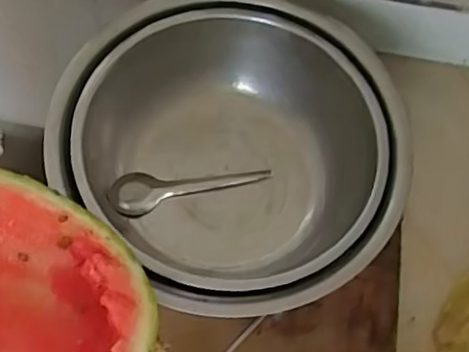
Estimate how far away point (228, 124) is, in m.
0.56
